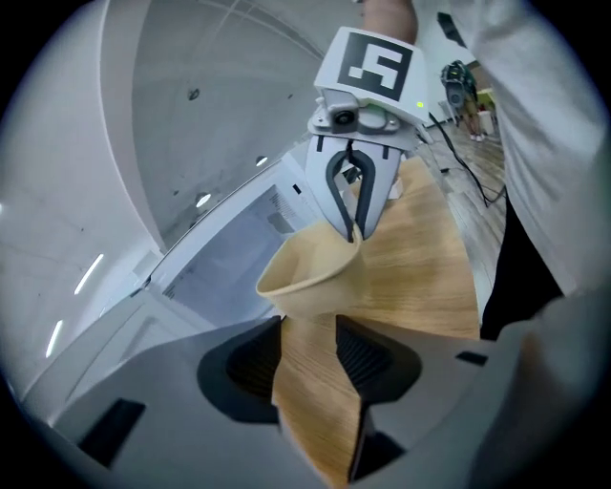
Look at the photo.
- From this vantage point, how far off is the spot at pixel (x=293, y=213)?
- About 30.8 centimeters.
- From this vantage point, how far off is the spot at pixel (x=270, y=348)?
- About 7.7 centimeters.
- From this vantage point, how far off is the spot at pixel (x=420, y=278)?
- About 18.7 centimeters.
